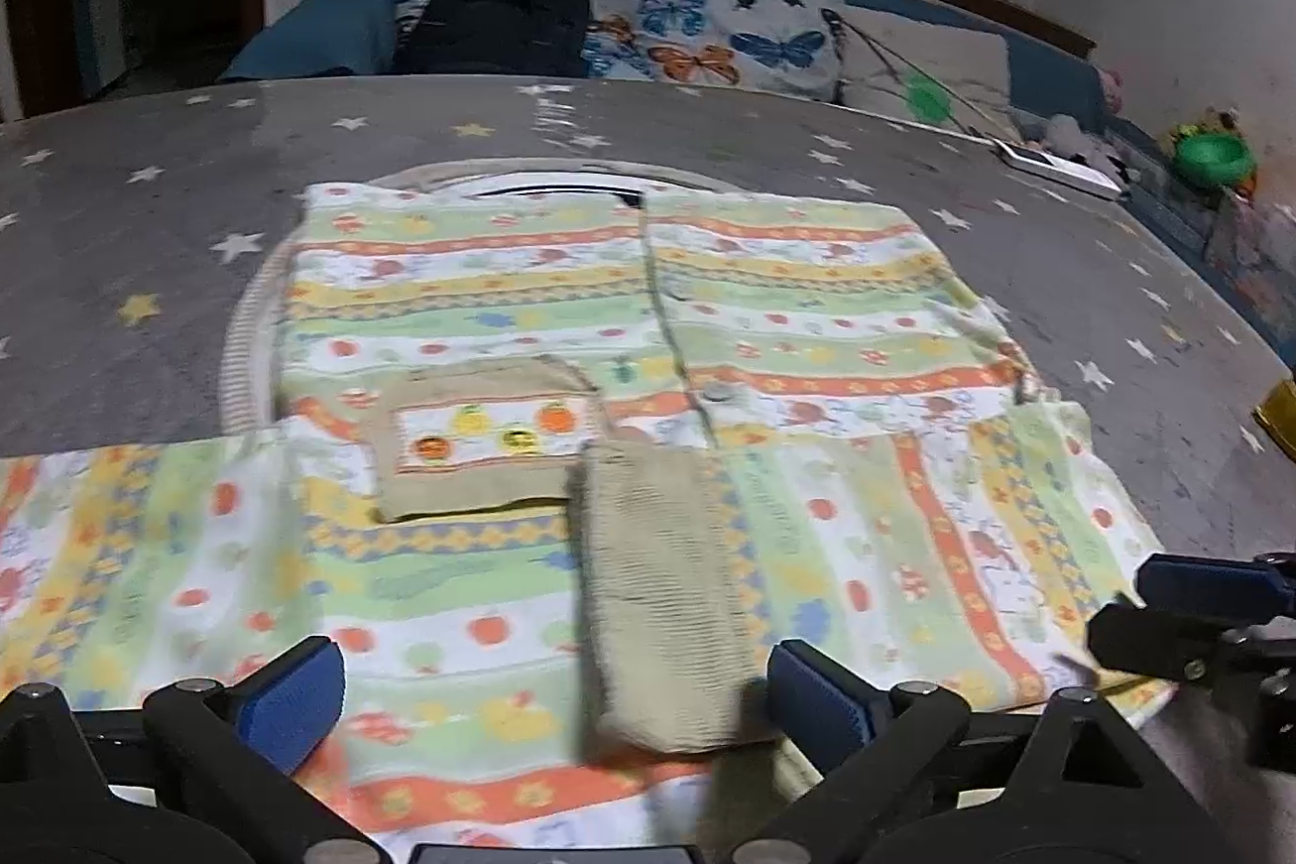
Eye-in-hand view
Does the width of the cloth at pixel x=665, y=627 exceed 0.07 m? (yes/no)
No.
